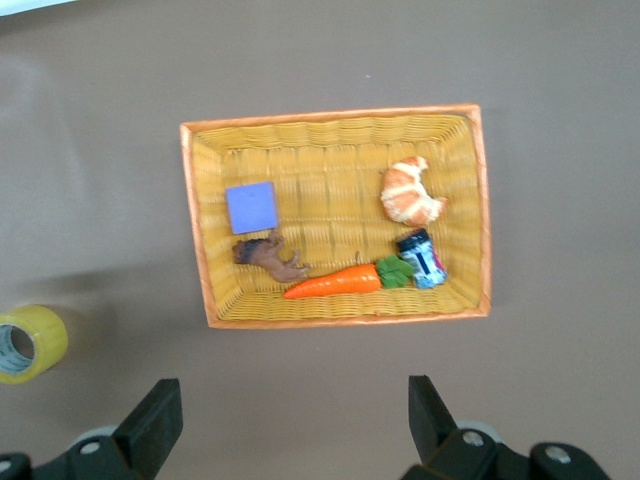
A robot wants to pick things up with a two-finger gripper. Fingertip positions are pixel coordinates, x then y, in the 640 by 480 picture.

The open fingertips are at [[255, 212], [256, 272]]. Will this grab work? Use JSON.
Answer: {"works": false, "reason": "finger_hits_object"}

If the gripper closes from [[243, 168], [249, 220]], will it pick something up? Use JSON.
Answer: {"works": false, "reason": "finger_hits_object"}

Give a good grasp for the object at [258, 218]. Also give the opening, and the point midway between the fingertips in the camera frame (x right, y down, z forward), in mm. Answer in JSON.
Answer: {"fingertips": [[259, 176], [263, 236]], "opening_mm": 85, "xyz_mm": [-85, -49, 543]}

